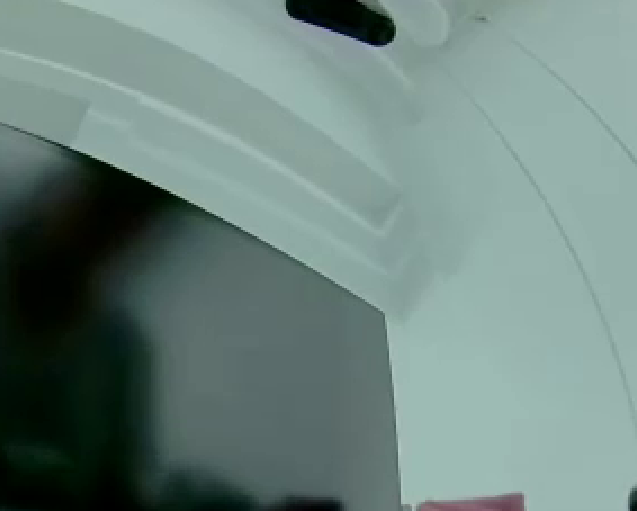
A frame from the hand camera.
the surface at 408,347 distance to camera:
41.8 in.
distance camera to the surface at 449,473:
30.9 in.
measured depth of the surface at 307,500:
6.2 in.
